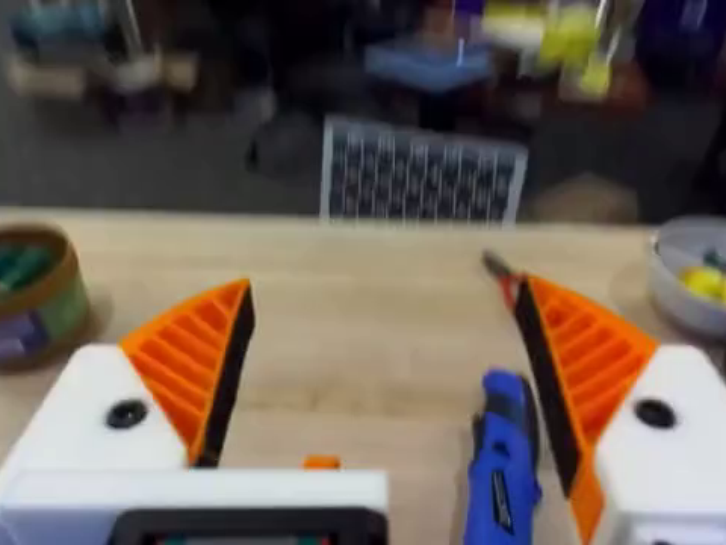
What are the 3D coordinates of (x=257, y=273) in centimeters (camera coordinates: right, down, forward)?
(-12.8, 0.1, 68.0)

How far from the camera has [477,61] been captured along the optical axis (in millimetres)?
1517

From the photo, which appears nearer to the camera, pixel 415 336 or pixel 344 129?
pixel 415 336

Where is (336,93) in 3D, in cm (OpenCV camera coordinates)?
(-11.8, -81.1, 249.0)

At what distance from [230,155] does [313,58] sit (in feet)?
2.247

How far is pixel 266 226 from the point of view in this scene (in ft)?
2.486

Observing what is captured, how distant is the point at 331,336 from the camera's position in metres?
0.590

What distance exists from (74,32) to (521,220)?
2938 millimetres

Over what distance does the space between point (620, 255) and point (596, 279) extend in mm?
66

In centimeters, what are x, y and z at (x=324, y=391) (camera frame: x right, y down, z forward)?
(-3.7, 11.4, 53.4)

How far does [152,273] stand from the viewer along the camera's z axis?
685mm

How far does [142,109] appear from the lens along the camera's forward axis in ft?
10.900

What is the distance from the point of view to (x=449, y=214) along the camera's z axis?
169.4 centimetres

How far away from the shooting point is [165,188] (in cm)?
276.4

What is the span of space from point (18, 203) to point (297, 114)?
1563 mm

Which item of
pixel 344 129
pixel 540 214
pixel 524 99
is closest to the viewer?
pixel 524 99

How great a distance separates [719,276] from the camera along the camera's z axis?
1.822 feet

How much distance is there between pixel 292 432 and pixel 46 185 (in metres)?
2.857

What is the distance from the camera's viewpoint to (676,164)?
2.761m

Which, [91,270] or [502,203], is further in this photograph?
[502,203]

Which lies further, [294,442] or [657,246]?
[657,246]

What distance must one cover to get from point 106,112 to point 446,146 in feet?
8.351

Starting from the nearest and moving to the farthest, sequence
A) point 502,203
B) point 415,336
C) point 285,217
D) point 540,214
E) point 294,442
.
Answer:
point 294,442 < point 415,336 < point 502,203 < point 540,214 < point 285,217
